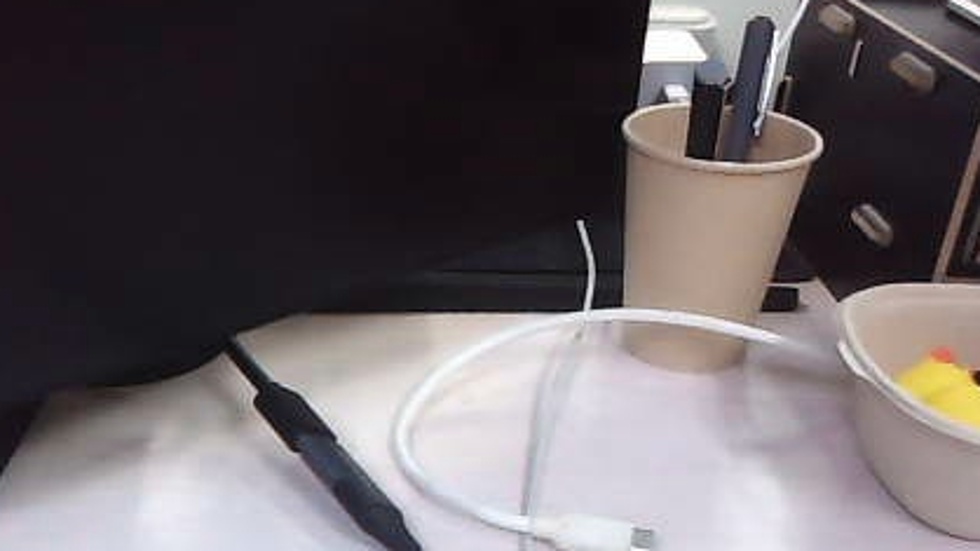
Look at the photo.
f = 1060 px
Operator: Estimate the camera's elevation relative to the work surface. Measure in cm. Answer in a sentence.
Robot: The camera is at 22.1 centimeters.
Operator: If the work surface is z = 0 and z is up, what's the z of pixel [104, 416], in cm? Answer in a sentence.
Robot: It's 0.0 centimeters up.
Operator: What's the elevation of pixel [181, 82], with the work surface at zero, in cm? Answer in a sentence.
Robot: Its height is 13.4 centimeters.
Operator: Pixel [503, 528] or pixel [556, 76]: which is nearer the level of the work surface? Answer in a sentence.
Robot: It's pixel [503, 528].
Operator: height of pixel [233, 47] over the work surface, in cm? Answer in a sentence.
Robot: It's 14.2 centimeters up.
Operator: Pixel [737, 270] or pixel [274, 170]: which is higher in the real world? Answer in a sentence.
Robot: Pixel [274, 170] is higher.
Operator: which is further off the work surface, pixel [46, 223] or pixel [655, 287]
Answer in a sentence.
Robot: Pixel [46, 223] is higher.
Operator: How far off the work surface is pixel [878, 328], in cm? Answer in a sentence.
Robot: It's 4.0 centimeters up.
